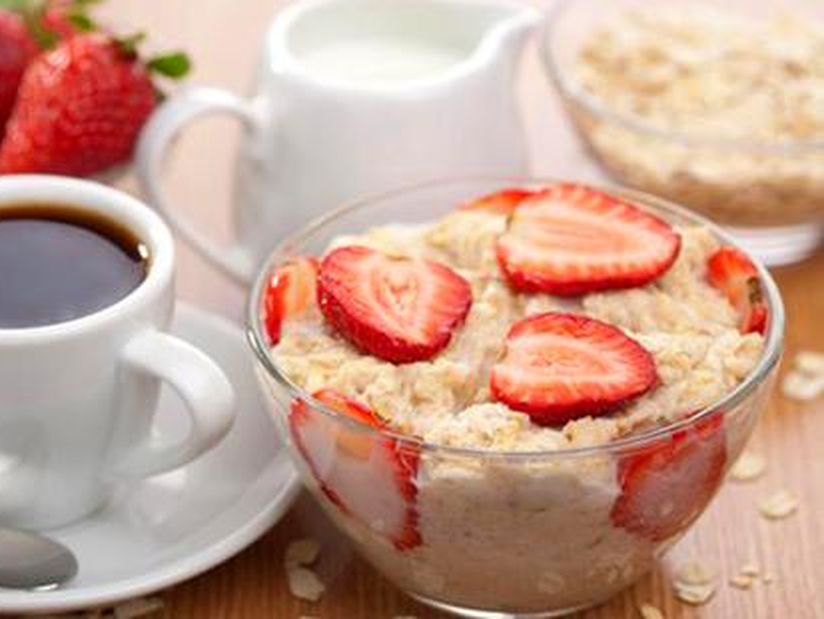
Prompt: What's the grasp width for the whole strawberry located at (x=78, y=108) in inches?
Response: around 1.4 inches

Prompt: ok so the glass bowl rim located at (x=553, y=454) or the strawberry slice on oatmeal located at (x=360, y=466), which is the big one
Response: the glass bowl rim

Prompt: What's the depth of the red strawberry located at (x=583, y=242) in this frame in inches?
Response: around 26.0 inches

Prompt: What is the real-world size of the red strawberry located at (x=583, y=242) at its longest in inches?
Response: around 1.6 inches

